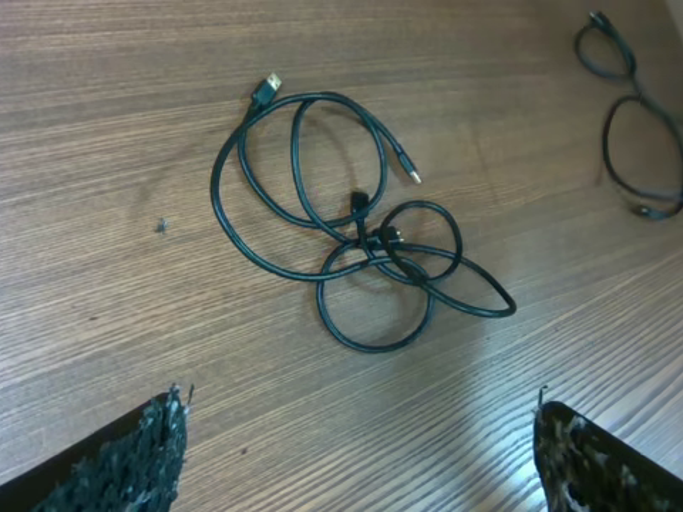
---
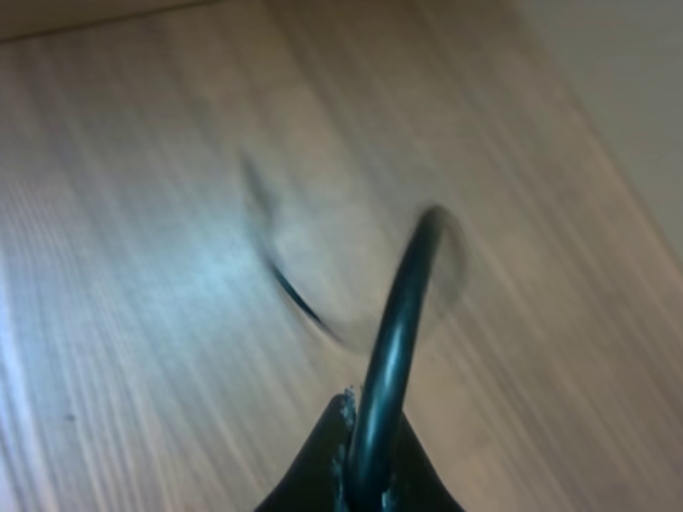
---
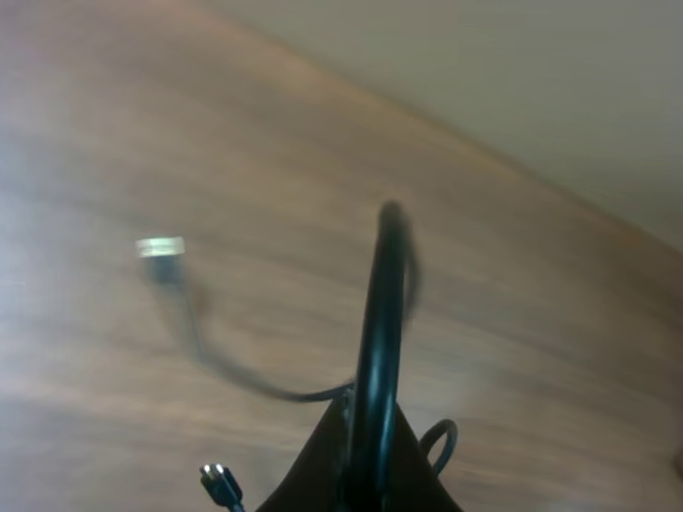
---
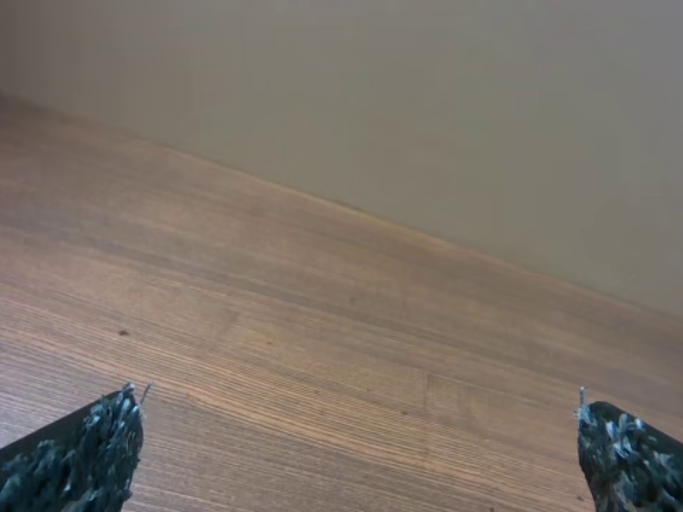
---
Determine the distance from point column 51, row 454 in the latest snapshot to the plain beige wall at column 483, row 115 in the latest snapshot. Taking depth into account, point column 51, row 454 in the latest snapshot and the plain beige wall at column 483, row 115 in the latest snapshot are 56.3 cm apart.
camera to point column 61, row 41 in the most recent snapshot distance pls The depth of point column 61, row 41 in the most recent snapshot is 58.8 cm.
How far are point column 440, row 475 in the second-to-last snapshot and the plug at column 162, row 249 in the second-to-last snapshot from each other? A straight line from point column 440, row 475 in the second-to-last snapshot to the plug at column 162, row 249 in the second-to-last snapshot would be 32.3 cm long.
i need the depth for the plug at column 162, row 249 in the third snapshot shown In camera coordinates, the plug at column 162, row 249 in the third snapshot shown has a depth of 38.6 cm.
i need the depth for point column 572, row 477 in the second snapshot Seen from the camera, point column 572, row 477 in the second snapshot lies at a depth of 37.6 cm.
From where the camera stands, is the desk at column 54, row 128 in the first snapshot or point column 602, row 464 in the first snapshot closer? Between the desk at column 54, row 128 in the first snapshot and point column 602, row 464 in the first snapshot, the one that comes first in depth is point column 602, row 464 in the first snapshot.
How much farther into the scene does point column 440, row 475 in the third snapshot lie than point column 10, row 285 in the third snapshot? The camera's distance to point column 440, row 475 in the third snapshot is greater than its distance to point column 10, row 285 in the third snapshot by 9.4 cm.
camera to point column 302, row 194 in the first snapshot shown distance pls Along the camera's viewing axis, point column 302, row 194 in the first snapshot shown is 36.5 cm out.
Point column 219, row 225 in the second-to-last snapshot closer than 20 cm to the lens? no
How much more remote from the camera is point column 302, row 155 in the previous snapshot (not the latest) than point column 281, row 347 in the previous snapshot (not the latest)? Behind point column 281, row 347 in the previous snapshot (not the latest), at a greater camera distance, sits point column 302, row 155 in the previous snapshot (not the latest), by 6.4 cm.
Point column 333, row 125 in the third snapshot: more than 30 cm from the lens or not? yes
